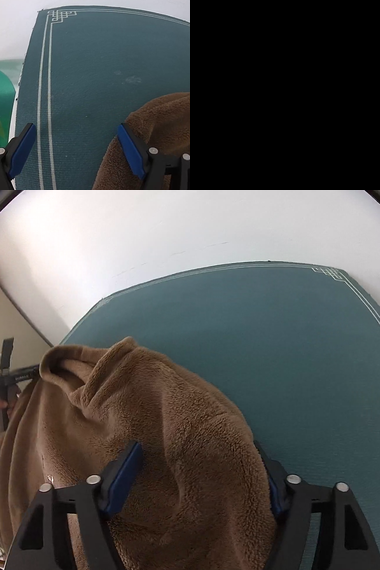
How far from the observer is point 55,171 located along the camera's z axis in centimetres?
9.9

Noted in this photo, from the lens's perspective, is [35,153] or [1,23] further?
[1,23]

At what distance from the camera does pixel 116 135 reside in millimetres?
123

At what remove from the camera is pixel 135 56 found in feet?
0.63

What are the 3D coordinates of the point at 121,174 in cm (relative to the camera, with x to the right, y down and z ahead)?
(2.5, 6.7, 9.3)

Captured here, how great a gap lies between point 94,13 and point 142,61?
0.18 m

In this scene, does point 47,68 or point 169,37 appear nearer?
point 47,68

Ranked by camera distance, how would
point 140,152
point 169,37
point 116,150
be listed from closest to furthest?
point 140,152 < point 116,150 < point 169,37

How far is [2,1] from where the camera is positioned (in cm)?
20.4

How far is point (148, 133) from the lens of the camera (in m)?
0.11

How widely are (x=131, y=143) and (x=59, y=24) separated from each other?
0.24 m

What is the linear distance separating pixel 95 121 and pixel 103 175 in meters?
0.06

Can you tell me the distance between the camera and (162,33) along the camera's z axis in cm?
25.4

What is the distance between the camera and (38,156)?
0.336 ft

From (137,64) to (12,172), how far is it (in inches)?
7.53

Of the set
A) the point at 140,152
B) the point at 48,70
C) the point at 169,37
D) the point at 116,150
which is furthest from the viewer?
the point at 169,37

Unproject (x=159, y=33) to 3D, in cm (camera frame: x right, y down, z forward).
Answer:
(15.2, -13.7, 24.8)

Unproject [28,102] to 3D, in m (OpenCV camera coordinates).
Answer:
(-0.073, 0.009, 0.131)

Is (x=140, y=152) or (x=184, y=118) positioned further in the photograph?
(x=184, y=118)

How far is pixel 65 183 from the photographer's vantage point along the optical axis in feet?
0.31

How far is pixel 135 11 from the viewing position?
1.002 feet

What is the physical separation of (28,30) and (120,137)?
375 millimetres

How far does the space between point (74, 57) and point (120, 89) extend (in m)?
0.08
